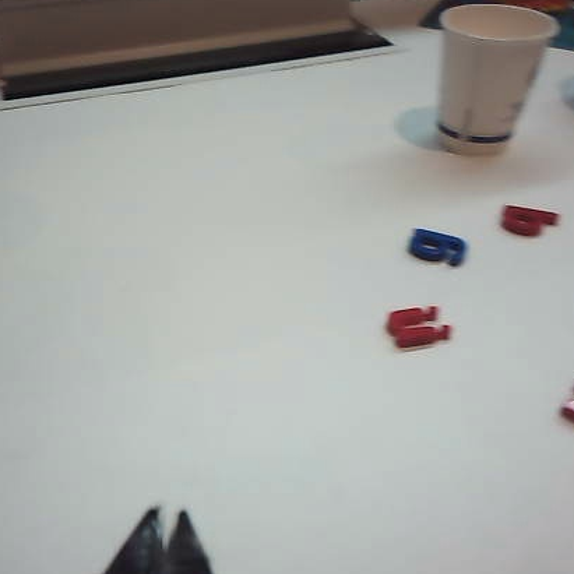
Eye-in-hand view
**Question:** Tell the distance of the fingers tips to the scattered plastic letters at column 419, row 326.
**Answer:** 25.3 centimetres

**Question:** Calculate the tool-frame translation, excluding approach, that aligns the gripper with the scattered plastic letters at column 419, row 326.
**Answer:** right by 10.5 centimetres, then down by 9.7 centimetres

